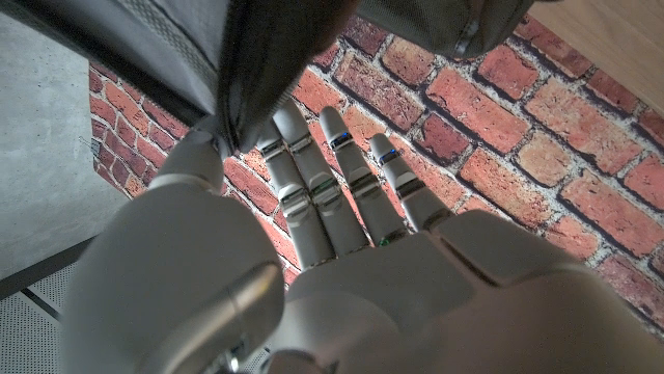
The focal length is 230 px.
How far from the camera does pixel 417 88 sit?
42.3cm

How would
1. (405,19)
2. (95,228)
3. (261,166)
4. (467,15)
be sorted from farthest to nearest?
(95,228)
(261,166)
(405,19)
(467,15)

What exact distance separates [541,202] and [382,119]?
319mm

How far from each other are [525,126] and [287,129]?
1.505 ft

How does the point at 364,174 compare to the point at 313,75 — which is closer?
the point at 364,174

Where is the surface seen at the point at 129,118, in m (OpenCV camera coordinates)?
(-0.582, -0.199, 0.678)

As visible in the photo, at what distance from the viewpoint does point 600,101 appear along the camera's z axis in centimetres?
37.1

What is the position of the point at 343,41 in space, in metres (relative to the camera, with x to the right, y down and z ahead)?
(0.031, -0.262, 0.434)

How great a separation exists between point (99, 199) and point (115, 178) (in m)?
0.530

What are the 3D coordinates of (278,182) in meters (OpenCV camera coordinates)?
(-0.026, -0.005, 0.122)

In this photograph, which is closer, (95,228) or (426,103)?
(426,103)

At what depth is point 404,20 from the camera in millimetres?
178

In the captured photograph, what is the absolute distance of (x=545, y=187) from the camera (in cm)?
41.4

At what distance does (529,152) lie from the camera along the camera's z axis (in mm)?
406

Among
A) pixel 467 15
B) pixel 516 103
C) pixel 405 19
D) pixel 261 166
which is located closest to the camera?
pixel 467 15

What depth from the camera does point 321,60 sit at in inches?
17.87

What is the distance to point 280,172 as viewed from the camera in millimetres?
123

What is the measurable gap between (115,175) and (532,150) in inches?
43.97

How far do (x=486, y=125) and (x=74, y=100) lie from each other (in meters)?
1.226

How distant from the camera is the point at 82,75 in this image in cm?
77.1

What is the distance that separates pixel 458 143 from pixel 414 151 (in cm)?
7.6

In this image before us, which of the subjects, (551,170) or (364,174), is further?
(551,170)

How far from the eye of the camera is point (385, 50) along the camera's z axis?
421 millimetres
